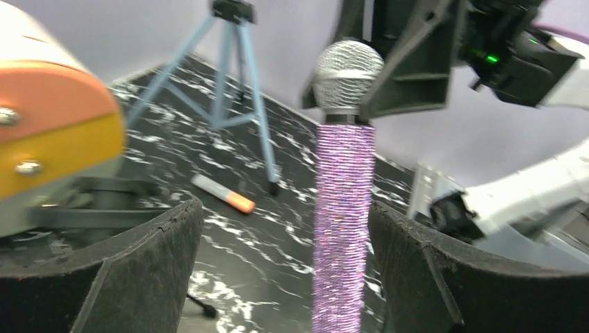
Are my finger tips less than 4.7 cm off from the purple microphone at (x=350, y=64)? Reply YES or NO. NO
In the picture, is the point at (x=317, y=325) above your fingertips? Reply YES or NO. NO
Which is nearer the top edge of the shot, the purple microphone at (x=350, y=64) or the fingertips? the purple microphone at (x=350, y=64)
